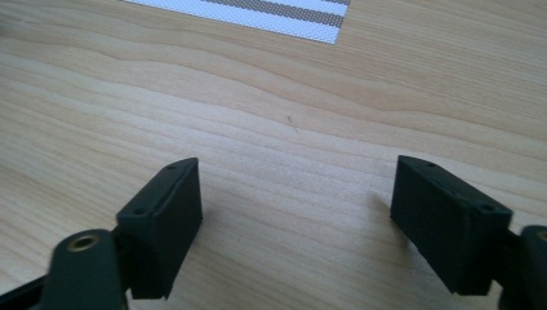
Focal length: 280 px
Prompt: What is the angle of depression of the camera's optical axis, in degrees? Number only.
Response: 61

